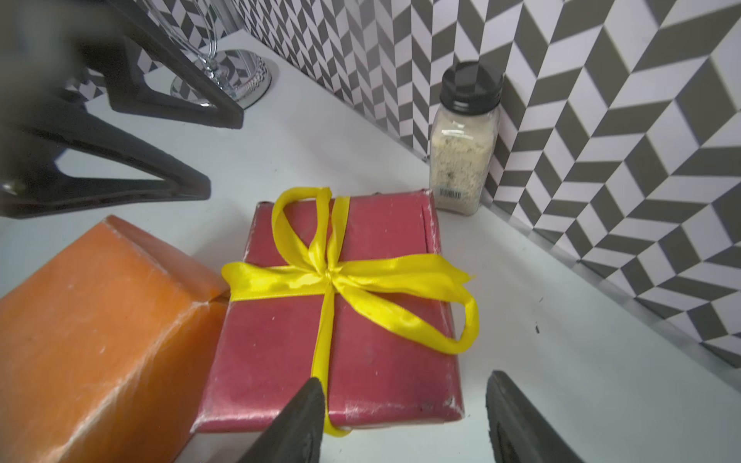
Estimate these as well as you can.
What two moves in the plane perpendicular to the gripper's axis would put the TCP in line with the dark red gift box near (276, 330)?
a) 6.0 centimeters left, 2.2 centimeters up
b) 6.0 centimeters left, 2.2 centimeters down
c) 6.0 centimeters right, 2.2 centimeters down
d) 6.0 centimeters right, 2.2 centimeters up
b)

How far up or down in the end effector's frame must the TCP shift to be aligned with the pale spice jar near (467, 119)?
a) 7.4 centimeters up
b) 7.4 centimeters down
a)

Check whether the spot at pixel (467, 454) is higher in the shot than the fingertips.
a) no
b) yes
a)

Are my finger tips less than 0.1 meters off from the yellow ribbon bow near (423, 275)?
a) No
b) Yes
b)

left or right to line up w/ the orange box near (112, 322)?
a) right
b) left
b)

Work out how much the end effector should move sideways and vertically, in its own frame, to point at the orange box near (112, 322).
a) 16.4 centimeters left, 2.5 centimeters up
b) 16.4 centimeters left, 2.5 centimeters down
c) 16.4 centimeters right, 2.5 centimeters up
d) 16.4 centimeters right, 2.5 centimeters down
b)

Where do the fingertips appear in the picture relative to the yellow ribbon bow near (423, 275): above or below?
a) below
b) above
a)

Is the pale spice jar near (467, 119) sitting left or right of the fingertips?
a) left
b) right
b)

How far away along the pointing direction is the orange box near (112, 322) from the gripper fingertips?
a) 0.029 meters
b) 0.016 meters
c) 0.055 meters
c)

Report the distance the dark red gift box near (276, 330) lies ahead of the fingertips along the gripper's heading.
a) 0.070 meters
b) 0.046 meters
b)

